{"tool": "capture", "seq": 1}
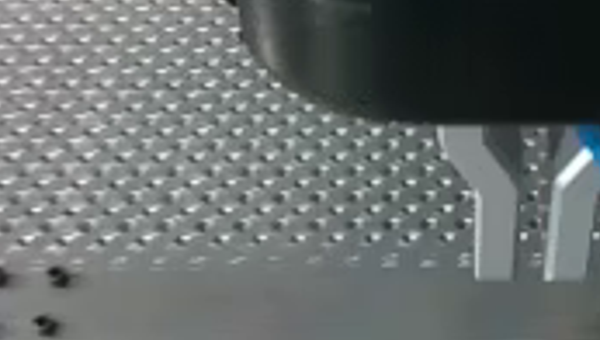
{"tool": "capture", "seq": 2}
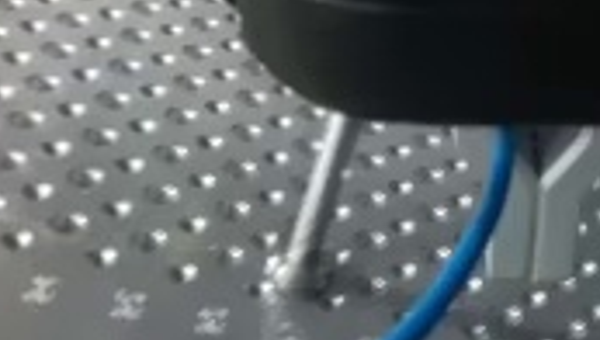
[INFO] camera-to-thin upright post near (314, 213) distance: 270 mm
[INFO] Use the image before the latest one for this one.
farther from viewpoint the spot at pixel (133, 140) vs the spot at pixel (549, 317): the spot at pixel (133, 140)
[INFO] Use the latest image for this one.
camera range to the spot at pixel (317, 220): 272 mm
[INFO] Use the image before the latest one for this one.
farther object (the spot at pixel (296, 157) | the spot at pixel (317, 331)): the spot at pixel (296, 157)
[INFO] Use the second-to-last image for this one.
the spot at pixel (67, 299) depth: 546 mm
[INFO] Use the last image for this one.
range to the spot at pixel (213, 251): 286 mm
